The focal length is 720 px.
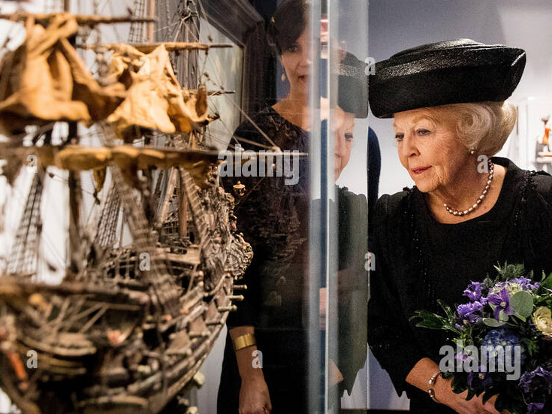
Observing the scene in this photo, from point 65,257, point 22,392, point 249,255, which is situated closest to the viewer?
point 22,392

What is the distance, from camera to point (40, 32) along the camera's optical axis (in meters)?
1.52

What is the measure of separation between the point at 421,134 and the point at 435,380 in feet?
3.00

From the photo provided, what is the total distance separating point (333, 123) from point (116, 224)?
94cm

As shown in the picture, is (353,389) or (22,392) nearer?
(22,392)

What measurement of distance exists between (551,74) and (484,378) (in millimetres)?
1120

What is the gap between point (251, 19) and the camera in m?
2.45

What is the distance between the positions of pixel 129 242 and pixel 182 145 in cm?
37

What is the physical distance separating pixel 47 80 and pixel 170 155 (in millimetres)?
358

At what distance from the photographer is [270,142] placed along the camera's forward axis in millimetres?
2428

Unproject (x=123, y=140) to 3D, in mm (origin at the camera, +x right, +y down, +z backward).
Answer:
(-381, -167, -1792)

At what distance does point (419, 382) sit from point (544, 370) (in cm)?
50

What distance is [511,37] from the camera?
2.66m

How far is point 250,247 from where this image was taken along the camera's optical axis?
2.44 m

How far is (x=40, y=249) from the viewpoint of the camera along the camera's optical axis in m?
1.69

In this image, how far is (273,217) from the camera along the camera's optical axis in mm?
2483

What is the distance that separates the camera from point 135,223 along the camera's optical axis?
175cm

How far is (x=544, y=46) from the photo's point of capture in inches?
104

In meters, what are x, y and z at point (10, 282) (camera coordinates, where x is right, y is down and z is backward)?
(-0.51, 0.15, -1.39)

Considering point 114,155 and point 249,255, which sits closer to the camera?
point 114,155

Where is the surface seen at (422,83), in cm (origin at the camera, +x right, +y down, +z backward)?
(55, -46, -271)

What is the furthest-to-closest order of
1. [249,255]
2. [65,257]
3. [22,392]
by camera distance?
1. [249,255]
2. [65,257]
3. [22,392]

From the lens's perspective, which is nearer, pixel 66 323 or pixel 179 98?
pixel 66 323
